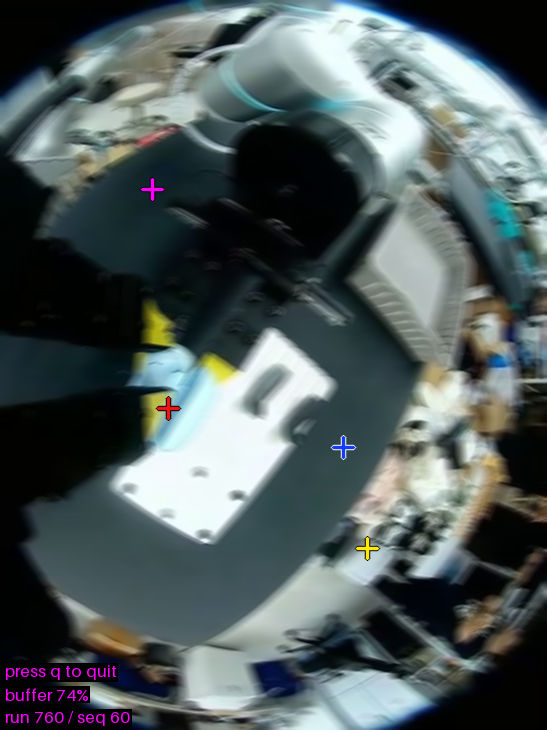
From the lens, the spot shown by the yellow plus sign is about 37.4 inches away.
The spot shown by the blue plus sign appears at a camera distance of 13.4 inches.
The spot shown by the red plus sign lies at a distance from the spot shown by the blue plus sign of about 12.3 inches.
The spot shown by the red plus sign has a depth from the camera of 3.9 inches.
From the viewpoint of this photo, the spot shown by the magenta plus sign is 10.7 inches away.
